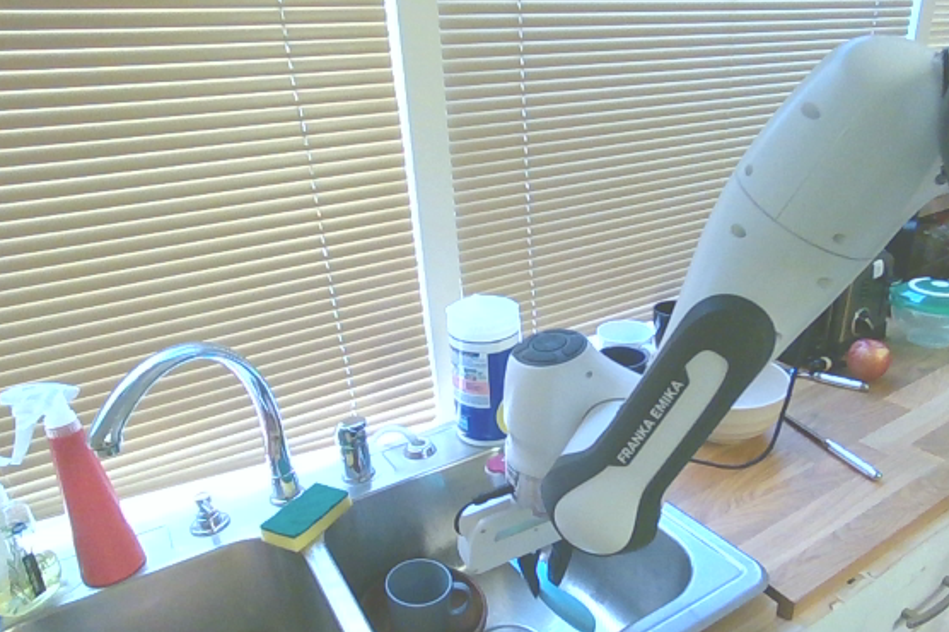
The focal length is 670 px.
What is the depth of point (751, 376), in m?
0.444
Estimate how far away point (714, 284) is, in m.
0.446
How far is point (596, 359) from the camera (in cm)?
60.2
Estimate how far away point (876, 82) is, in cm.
37.5
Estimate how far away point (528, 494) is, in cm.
66.6
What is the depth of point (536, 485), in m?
0.656
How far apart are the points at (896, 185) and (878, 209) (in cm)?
1.6
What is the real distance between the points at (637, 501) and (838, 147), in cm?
27.5
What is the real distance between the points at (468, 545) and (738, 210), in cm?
42.2
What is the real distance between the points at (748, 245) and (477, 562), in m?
0.428
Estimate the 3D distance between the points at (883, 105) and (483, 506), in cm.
48.3
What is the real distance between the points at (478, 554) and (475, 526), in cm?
3.7
